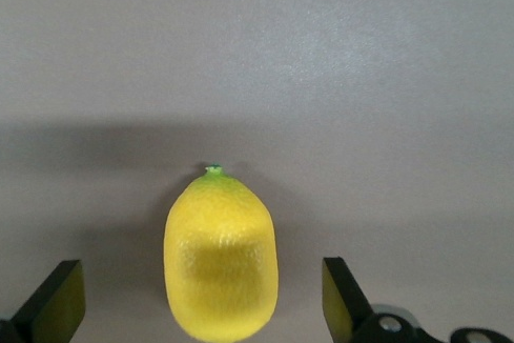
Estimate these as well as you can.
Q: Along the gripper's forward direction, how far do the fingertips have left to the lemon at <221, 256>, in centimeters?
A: 2.2
